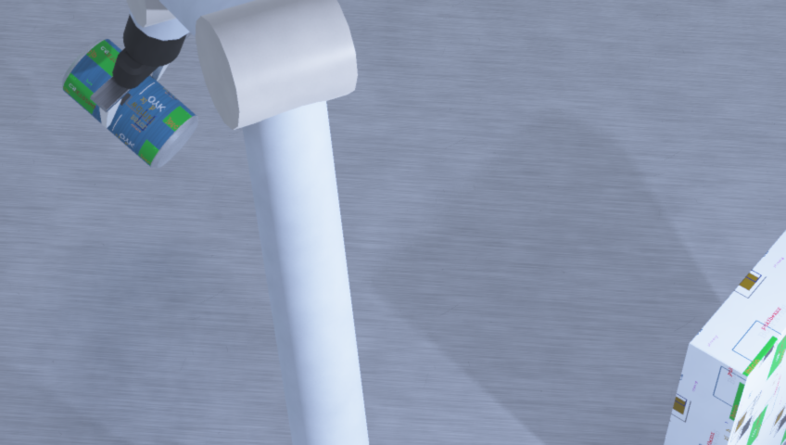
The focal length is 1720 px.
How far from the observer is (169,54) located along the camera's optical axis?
4.963 ft

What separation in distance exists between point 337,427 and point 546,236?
536 mm

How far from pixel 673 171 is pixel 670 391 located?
11.64 inches

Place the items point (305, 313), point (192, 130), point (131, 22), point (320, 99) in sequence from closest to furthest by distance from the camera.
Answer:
point (320, 99) < point (305, 313) < point (131, 22) < point (192, 130)

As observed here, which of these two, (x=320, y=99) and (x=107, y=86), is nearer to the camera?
(x=320, y=99)

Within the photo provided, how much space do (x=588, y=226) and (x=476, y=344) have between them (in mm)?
199

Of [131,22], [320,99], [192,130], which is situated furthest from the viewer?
[192,130]

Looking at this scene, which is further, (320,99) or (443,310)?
(443,310)

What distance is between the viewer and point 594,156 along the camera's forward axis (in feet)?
6.072

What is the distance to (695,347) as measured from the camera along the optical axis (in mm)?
1331

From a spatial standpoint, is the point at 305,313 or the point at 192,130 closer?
the point at 305,313

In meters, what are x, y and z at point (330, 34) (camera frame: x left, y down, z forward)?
(0.041, -0.122, 1.117)

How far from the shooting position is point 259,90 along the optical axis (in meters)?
1.107

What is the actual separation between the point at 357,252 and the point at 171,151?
0.229 metres

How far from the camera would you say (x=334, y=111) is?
6.188ft

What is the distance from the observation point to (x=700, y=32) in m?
1.990

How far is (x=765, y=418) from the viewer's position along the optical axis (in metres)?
1.461

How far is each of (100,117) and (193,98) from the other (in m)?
0.273

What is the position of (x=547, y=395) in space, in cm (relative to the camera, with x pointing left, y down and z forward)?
(-14.7, 16.5, 163.4)

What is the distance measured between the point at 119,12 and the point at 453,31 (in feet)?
1.273

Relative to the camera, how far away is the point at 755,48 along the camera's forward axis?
77.73 inches

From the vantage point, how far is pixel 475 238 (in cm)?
176.6

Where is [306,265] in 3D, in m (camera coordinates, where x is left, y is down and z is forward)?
(0.061, 0.030, 1.206)
